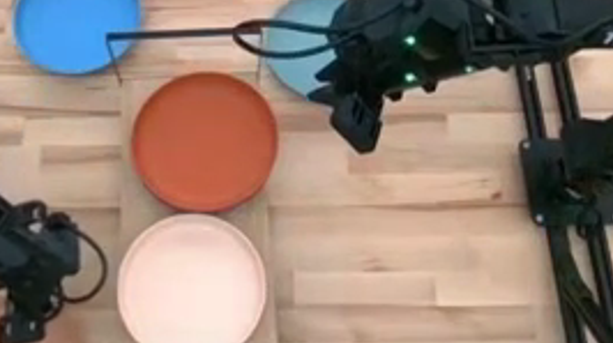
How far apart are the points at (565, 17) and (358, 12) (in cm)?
18.4
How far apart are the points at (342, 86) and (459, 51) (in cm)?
12.8
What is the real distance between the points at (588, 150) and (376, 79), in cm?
33.9
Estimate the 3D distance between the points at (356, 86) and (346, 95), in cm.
2.9
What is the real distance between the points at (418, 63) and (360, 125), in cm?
8.0
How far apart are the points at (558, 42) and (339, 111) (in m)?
0.200
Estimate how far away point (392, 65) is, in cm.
71.3
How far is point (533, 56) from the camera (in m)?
0.620
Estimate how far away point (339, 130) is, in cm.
70.2
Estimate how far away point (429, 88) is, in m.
0.716
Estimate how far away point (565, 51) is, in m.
0.631
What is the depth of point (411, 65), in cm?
69.9
